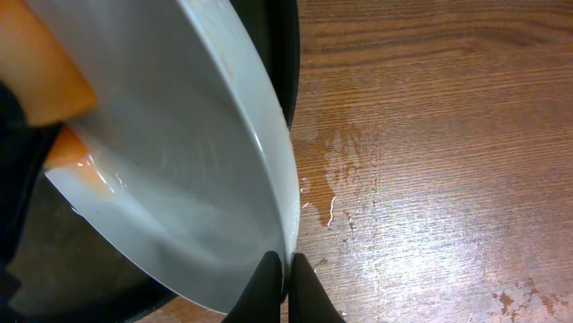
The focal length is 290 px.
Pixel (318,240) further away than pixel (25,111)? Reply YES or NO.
YES

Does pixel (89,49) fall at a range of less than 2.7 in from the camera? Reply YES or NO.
NO

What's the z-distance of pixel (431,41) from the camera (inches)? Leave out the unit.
7.9

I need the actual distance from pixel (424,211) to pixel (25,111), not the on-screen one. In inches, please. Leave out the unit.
10.0

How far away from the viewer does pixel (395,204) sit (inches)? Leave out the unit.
8.5

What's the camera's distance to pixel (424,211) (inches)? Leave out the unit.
8.7

